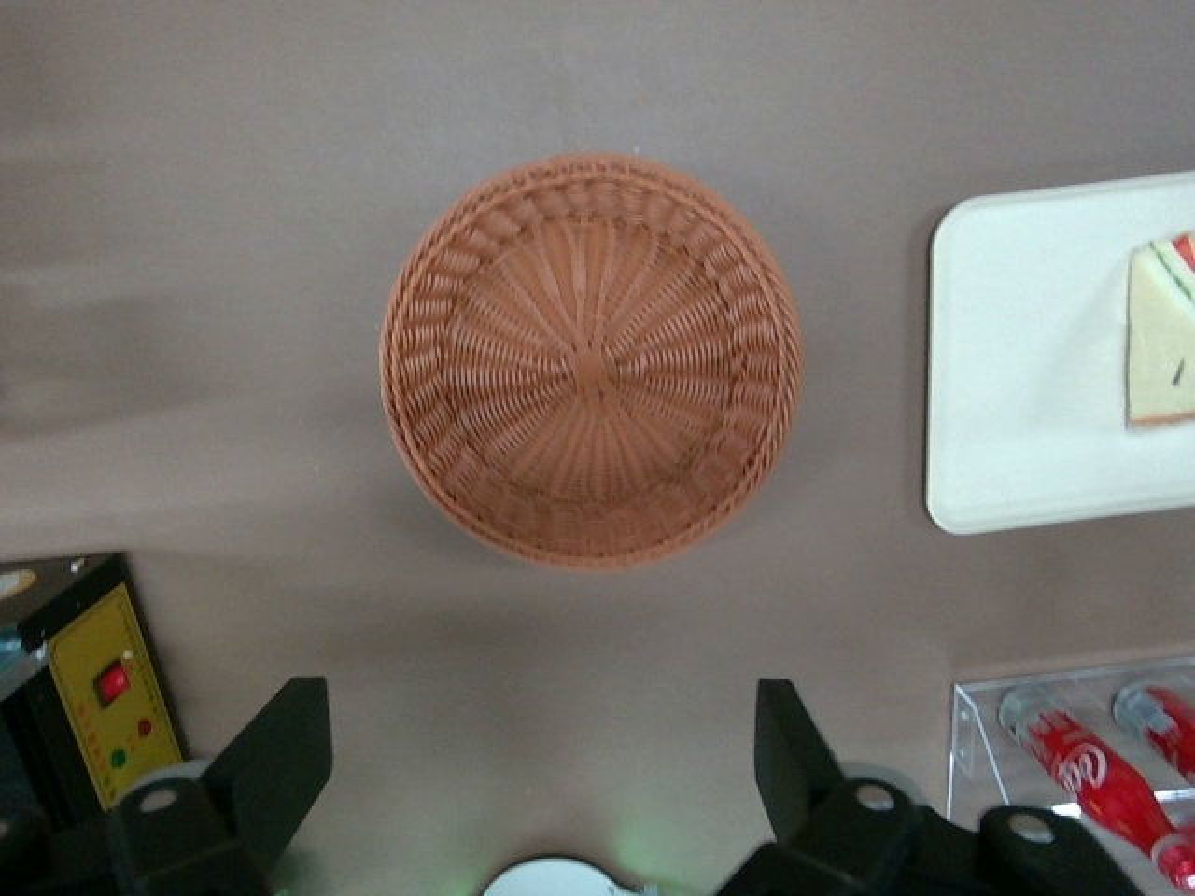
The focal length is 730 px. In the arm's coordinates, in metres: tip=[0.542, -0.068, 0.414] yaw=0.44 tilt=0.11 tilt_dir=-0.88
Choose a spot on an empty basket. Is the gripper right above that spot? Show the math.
Empty basket: pixel (589, 361)
Spot straight below the gripper: (568, 382)
Error right in the image: about 0.017 m
Error up in the image: about 0.016 m
Image right, in the arm's axes = (cos(yaw), sin(yaw)) = (cos(0.44), sin(0.44)) = (0.905, 0.426)
Image up, in the arm's axes = (-sin(yaw), cos(yaw)) = (-0.426, 0.905)
Move = error right * image right + error up * image up = 0.017 * (0.905, 0.426) + 0.016 * (-0.426, 0.905) = (0.009, 0.022) m
Goal = tip + move = (0.542, -0.068) + (0.009, 0.022) = (0.551, -0.046) m
Distance to move = sqrt(0.009^2 + 0.022^2) = 0.024 m
Lined up (within 0.02 m)? 0.024 >= 0.02, so no
